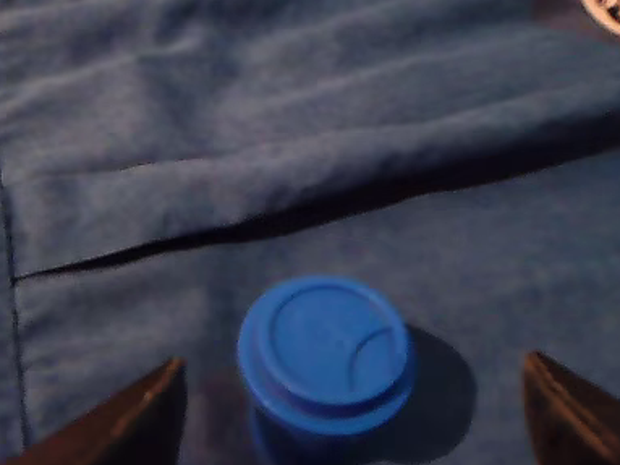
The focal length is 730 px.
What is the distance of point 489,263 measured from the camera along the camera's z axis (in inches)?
8.22

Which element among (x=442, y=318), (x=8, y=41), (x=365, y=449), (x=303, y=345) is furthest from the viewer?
(x=8, y=41)

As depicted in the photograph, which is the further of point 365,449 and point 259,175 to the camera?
point 259,175

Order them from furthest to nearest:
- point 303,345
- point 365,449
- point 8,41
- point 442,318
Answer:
point 8,41
point 442,318
point 365,449
point 303,345

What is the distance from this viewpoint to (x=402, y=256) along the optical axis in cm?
20.7

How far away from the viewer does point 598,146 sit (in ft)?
0.79

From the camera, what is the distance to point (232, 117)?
0.764ft

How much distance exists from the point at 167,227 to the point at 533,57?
0.529 ft

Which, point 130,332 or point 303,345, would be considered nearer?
point 303,345

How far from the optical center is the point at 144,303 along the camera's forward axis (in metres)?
0.18

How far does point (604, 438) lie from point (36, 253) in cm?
14.3

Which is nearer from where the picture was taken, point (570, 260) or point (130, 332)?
point (130, 332)

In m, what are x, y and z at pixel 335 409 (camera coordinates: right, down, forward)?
(0.005, 0.033, 0.137)

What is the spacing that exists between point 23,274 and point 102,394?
0.04m

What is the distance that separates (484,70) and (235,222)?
0.402ft

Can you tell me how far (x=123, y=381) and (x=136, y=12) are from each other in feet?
0.46

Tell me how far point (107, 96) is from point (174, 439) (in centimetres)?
13.6

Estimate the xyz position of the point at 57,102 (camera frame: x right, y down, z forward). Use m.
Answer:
(-0.076, -0.039, 0.222)

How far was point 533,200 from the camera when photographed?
0.23 meters

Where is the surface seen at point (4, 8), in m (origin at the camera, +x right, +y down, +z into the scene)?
(-0.103, -0.075, 0.247)

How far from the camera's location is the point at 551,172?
0.769 feet

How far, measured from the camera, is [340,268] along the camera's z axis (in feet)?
0.67

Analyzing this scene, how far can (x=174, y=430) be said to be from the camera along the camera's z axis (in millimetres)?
121
